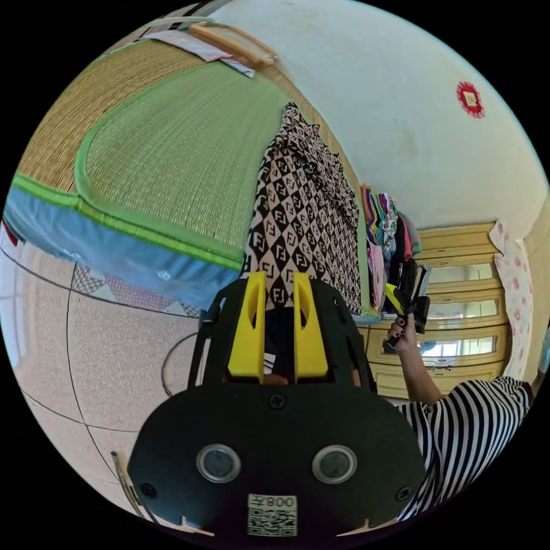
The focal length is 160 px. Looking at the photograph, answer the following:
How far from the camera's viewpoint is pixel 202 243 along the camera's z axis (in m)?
0.17

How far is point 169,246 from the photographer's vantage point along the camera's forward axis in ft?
0.46

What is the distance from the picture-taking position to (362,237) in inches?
32.79

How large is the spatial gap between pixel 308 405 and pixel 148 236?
0.585 ft

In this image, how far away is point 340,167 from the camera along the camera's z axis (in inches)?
22.71

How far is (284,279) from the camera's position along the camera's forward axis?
0.809 feet

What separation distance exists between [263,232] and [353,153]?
1057 millimetres

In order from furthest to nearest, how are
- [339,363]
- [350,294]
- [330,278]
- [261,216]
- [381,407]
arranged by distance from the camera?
[350,294] > [330,278] > [261,216] > [339,363] > [381,407]

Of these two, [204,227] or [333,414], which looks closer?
[333,414]

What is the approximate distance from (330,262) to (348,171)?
78.9 cm

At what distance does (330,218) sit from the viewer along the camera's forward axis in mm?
438

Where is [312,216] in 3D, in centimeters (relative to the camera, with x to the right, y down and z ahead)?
(7.8, -14.5, 34.8)

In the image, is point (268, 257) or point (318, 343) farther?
point (268, 257)

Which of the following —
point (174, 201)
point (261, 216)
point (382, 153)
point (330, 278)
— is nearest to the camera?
point (174, 201)

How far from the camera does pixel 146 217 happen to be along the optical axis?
119mm

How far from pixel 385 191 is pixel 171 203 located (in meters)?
1.48

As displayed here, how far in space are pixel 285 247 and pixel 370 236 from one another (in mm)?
1029

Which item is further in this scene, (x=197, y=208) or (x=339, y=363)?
(x=197, y=208)

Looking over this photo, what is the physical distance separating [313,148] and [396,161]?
901mm

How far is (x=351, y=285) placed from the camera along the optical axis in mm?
522

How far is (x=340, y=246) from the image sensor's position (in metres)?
0.47

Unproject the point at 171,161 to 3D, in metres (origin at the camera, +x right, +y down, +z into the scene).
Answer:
(-0.125, -0.138, 0.132)

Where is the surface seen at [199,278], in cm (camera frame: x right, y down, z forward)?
(-10.4, -0.2, 19.8)
